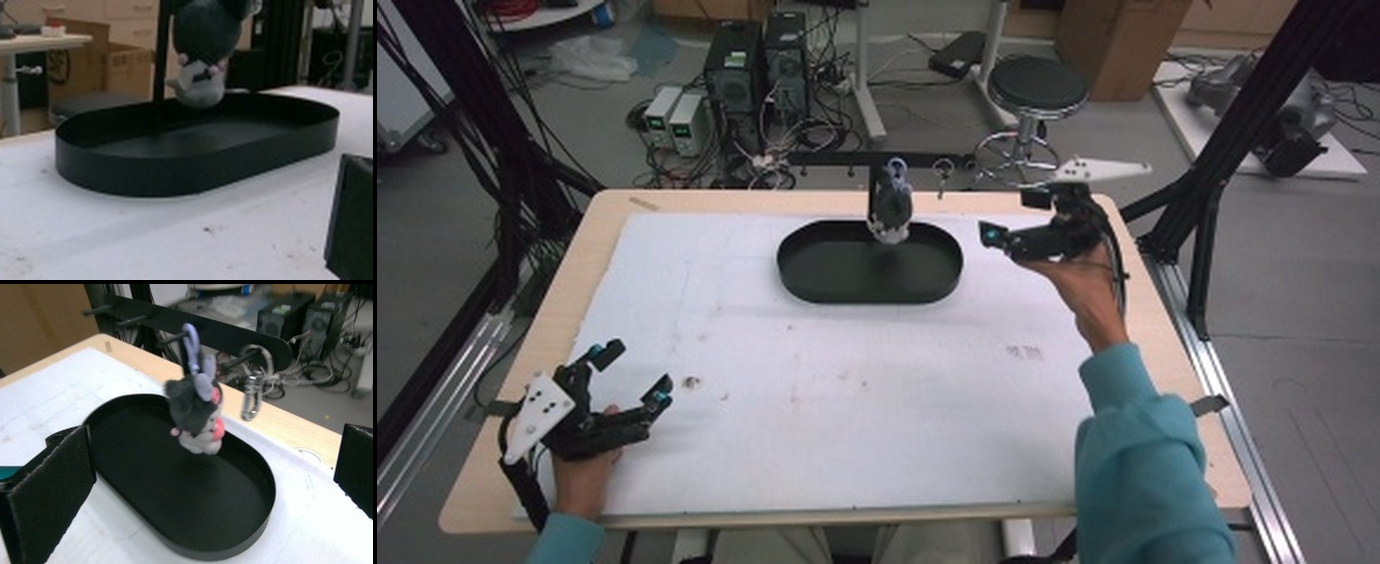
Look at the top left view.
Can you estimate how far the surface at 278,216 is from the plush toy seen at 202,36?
approx. 210 mm
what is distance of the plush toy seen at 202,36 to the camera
approx. 494 mm
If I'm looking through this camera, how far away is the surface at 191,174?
approx. 378 mm
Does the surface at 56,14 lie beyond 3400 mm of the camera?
no
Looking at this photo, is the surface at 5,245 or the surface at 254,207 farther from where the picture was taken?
the surface at 254,207
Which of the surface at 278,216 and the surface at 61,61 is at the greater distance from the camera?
the surface at 61,61
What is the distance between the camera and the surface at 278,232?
approx. 337 mm
